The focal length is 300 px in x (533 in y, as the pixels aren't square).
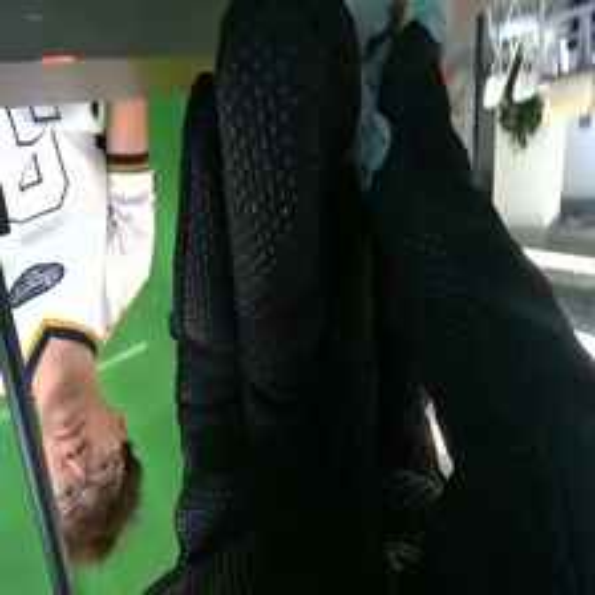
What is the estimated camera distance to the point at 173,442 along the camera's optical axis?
1337 millimetres

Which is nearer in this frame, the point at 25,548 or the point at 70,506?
the point at 70,506

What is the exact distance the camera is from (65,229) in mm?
637

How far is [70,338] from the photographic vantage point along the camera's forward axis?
685mm

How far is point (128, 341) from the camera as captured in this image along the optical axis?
1.189 metres

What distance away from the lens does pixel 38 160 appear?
1.885ft

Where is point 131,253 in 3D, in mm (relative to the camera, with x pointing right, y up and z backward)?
(-413, 58, -728)

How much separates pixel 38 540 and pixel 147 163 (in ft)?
3.090

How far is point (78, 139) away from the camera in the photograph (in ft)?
2.040

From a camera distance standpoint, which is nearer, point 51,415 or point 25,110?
point 25,110

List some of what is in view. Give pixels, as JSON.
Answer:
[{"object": "pale-blue flower", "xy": [375, 139]}]

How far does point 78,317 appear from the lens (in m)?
0.686

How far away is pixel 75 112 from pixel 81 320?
0.854 ft

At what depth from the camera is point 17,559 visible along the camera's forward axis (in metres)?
1.030

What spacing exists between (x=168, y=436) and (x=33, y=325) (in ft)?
2.452

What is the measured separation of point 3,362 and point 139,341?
95.6 cm

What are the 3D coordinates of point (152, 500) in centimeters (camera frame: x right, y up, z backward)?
(-64.8, -50.6, -130.7)
